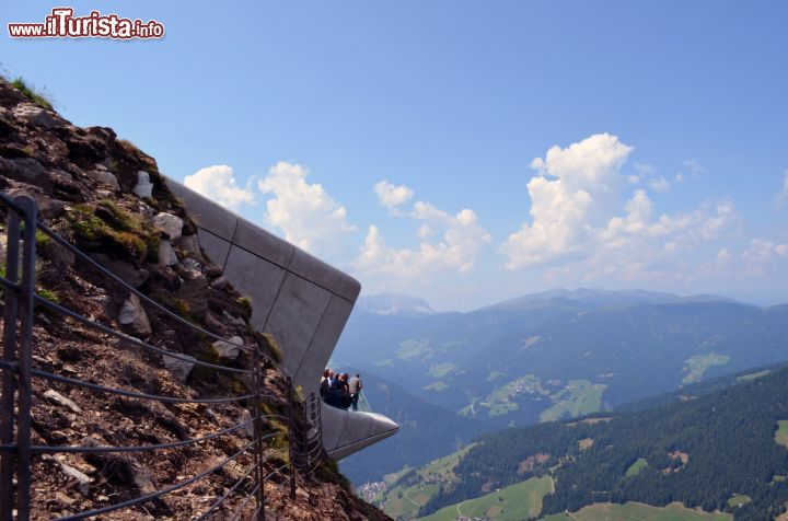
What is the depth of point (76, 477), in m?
5.031
